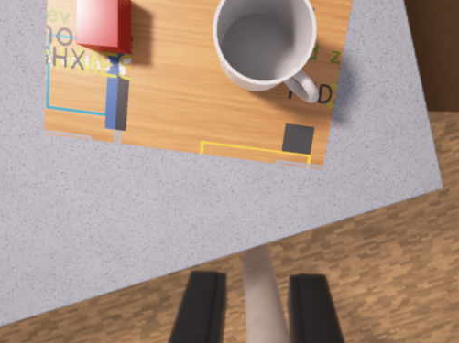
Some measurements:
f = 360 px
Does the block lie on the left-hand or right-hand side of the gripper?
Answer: Left
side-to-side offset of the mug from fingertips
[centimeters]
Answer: Right: 0.5 centimeters
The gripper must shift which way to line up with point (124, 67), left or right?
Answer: Left
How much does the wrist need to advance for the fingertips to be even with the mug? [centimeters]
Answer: 37.5 centimeters
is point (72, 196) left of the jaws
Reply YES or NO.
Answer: YES
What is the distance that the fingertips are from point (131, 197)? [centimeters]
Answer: 38.6 centimeters
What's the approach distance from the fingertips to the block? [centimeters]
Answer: 32.6 centimeters
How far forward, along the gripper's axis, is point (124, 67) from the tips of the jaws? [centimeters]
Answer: 35.5 centimeters
